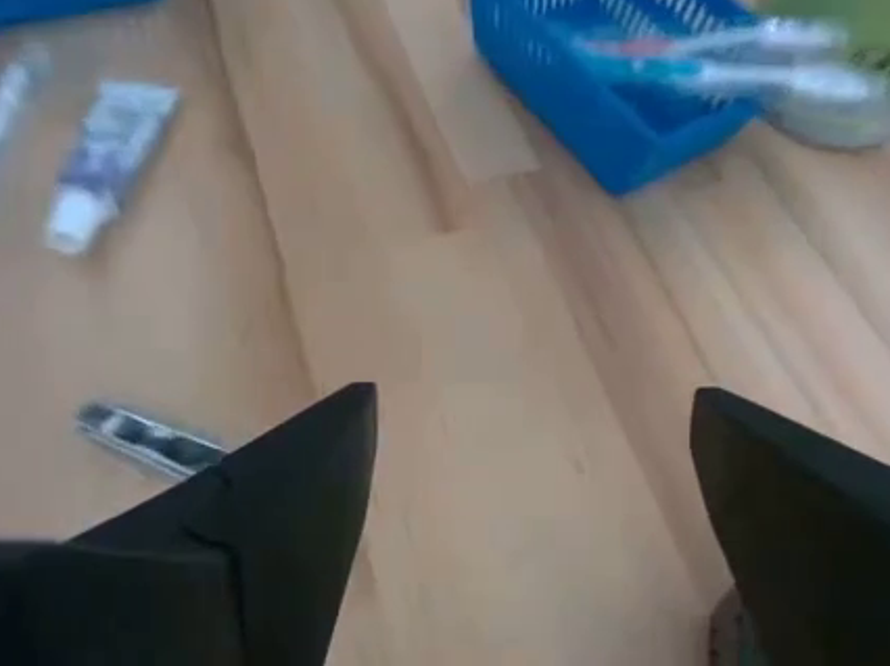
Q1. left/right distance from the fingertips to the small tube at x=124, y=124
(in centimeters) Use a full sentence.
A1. Taken left-right from the claw, the small tube at x=124, y=124 is located 17.2 cm left.

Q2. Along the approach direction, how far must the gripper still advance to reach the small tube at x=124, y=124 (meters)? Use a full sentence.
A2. For the fingertips to be even with the small tube at x=124, y=124, the arm must advance 0.214 m.

